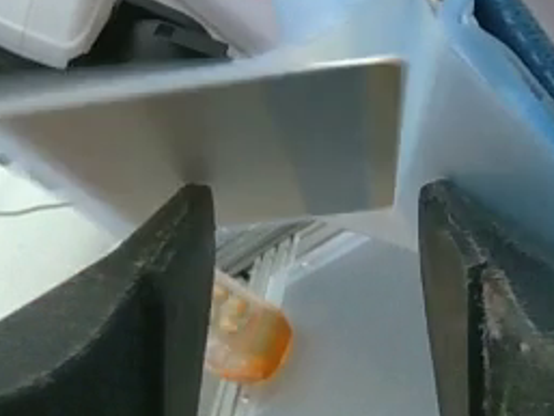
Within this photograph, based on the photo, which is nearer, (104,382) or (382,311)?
(104,382)

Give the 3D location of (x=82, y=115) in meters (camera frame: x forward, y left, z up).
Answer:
(0.130, 0.029, 0.014)

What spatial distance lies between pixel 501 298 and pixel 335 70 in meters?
0.045

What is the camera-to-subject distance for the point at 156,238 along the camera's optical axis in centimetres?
11.7

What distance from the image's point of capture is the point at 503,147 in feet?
0.400

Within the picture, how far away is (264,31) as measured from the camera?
0.786 m

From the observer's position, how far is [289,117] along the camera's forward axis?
0.429 ft

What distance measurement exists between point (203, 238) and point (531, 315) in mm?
65

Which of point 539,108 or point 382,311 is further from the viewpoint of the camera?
point 382,311

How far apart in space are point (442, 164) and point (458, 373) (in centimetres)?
3.6

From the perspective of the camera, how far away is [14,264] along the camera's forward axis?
2929mm

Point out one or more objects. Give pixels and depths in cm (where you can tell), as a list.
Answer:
- grey card (199, 141)
- pale blue pocket (479, 136): 12.4 cm

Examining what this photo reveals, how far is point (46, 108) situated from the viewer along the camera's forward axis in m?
0.131

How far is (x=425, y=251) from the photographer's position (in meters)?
0.143

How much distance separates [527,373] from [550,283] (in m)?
0.023

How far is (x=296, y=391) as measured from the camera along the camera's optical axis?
34.10 inches

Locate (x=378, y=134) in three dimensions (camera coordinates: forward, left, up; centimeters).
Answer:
(13.6, -1.6, 1.2)
